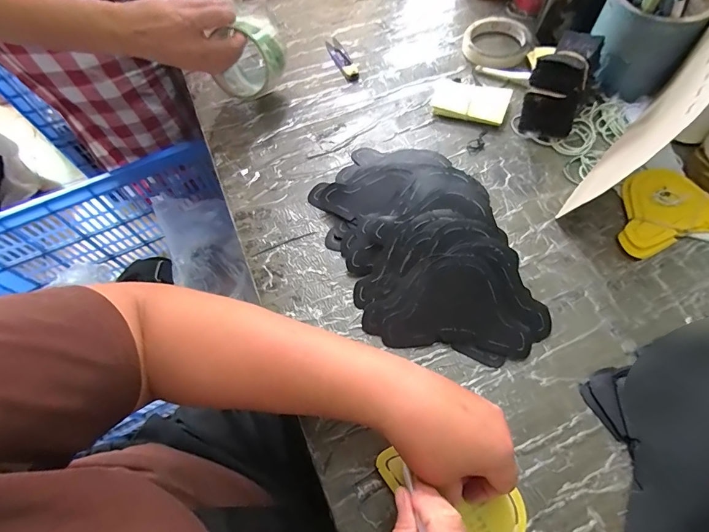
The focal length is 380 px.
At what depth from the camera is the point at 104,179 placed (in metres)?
0.71

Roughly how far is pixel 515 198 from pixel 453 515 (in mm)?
337

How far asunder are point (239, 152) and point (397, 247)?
0.825 ft

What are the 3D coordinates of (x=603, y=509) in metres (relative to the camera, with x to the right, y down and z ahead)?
(0.195, 0.190, 0.298)

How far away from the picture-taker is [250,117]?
1.675 feet

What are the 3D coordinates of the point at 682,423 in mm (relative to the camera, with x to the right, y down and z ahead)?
(272, 130, 317)

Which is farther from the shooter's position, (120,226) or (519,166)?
(120,226)

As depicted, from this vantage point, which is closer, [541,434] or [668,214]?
[541,434]

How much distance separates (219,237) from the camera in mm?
914

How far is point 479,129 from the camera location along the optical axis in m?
0.49

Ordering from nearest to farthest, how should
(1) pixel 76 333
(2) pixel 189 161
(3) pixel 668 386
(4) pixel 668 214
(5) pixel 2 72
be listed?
1. (1) pixel 76 333
2. (3) pixel 668 386
3. (4) pixel 668 214
4. (2) pixel 189 161
5. (5) pixel 2 72

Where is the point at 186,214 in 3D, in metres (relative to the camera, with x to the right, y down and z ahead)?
(-0.373, -0.115, 0.850)

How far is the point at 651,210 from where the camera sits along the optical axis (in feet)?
1.34

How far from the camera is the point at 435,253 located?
36.7 centimetres

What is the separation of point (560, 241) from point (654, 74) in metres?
0.25

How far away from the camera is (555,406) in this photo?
335 millimetres

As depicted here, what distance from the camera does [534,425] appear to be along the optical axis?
329mm

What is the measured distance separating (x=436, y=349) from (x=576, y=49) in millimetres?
370

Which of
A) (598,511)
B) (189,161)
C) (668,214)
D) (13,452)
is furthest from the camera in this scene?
(189,161)

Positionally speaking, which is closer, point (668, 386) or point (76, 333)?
point (76, 333)

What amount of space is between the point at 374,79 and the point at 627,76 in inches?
12.37

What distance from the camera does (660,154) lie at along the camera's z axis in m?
0.44

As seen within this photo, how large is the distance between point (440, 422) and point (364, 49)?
21.14 inches
